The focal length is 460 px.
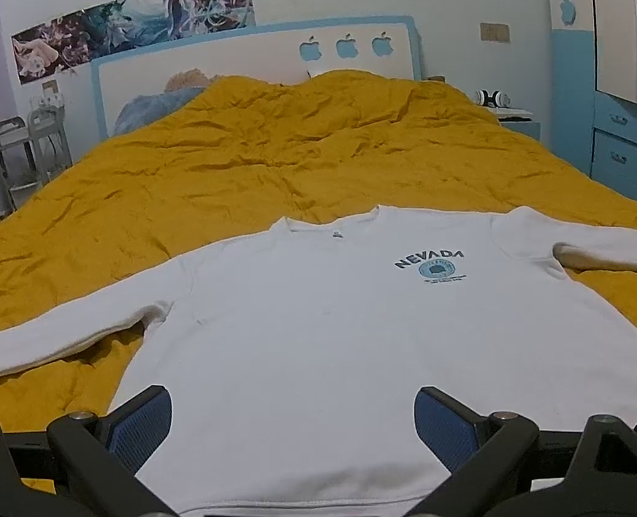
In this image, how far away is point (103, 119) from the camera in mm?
1950

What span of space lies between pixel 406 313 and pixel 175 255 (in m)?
0.385

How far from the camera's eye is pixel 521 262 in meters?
0.511

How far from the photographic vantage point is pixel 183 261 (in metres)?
0.617

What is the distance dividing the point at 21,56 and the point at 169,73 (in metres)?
0.849

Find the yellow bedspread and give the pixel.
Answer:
[290, 163]

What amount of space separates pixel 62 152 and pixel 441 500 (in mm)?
2228

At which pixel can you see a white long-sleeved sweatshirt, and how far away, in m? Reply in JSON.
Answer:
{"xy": [302, 340], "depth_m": 0.400}

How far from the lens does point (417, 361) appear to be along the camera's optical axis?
0.351 metres

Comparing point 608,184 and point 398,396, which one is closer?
point 398,396

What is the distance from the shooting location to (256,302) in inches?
19.13

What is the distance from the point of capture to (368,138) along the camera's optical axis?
4.205 ft

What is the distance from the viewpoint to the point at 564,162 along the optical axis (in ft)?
3.262

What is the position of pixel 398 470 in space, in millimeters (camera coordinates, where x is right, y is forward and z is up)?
(48, 242, -122)

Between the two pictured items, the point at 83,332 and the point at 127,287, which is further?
the point at 127,287

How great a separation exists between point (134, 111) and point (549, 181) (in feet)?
4.684

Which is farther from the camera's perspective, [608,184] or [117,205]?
[608,184]

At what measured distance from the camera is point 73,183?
3.597 ft

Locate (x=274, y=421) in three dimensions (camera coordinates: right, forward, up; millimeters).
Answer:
(-30, 299, -112)
